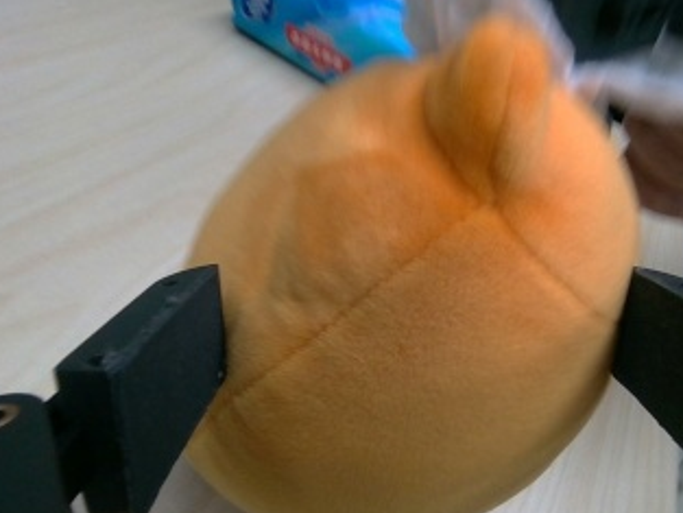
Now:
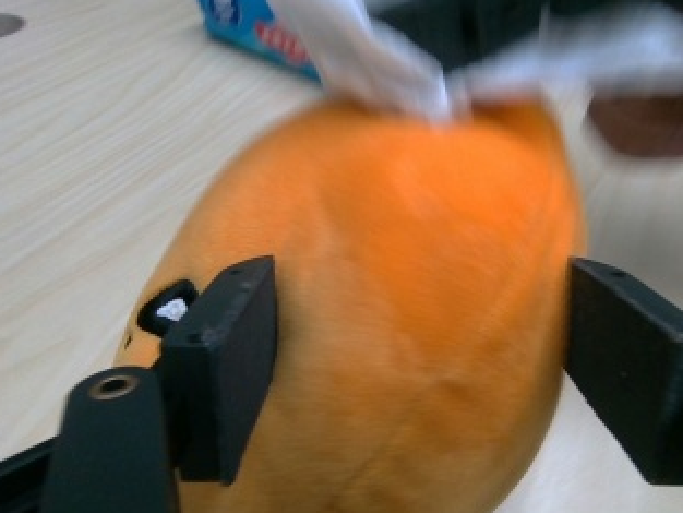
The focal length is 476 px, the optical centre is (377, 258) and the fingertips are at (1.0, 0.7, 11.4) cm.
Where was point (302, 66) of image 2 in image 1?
[323, 74]
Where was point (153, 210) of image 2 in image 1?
[171, 187]
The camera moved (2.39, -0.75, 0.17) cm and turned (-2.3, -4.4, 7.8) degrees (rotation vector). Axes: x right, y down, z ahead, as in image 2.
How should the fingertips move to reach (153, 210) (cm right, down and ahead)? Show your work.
Match in image 1: (171, 187)
Lens distortion: small
Without the rotation = (171, 187) rotated by (2.3, 4.4, -7.8) degrees = (203, 195)
Disparity in x = 203 - 153 = 50 px
Pixels from centre = 203 - 377 = -174 px
Depth = (focal length × move right - pixels from centre × move ahead) / disparity = (476 × 2.39 - (-174) × 0.17) / 50 = (1137.64 - (-29.58)) / 50 = 1167.22 / 50 = 23.3 cm
Right of the camera = (x - centre x) × depth / focal length = (153 - 377) × 23.3 / 476 = -11.0 cm
Down from the camera = (y - centre y) × depth / focal length = (210 - 258) × 23.3 / 476 = -2.3 cm
Offset = (right, down, depth) - fingertips = (-11.0, -2.3, 23.3) - (1.0, 0.7, 11.4) = (-12.0, -3.0, 11.9) cm
Is that point where the fingertips would close? no
